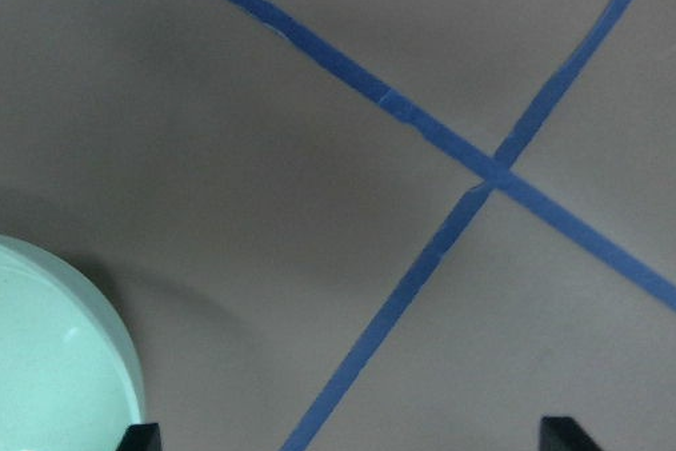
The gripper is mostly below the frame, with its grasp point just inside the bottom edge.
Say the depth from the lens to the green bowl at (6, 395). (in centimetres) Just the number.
27.6
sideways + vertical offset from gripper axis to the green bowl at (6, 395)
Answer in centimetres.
14.4 to the left, 3.8 down
